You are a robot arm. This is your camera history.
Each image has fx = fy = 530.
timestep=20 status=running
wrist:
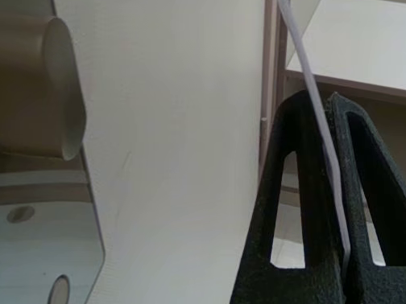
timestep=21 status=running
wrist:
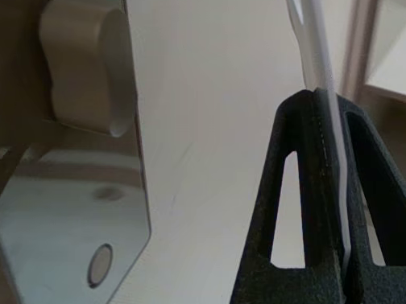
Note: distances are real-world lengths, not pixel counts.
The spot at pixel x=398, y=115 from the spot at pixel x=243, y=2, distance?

About 1266 millimetres.

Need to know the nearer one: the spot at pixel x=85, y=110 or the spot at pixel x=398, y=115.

The spot at pixel x=85, y=110.

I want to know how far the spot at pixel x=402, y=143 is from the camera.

About 1449 millimetres.

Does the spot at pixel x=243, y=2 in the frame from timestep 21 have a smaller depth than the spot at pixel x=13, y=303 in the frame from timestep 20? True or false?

False.

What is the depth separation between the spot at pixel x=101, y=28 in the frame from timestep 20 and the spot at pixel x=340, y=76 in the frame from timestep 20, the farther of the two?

About 821 millimetres.

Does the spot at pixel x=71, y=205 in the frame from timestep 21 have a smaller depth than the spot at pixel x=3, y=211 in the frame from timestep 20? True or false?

False.

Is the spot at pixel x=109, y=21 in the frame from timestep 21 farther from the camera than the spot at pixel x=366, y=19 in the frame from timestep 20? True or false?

False.

